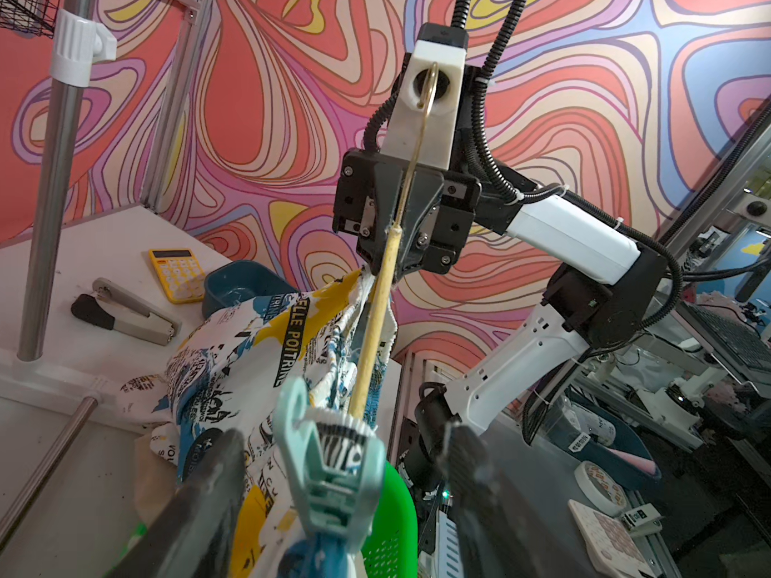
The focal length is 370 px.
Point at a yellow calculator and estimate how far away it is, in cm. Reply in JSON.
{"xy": [182, 275], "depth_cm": 73.4}
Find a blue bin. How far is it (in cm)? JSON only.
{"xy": [241, 280], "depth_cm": 78.3}
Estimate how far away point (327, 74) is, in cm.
75.9
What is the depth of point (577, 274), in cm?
47.8
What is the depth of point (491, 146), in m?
0.716
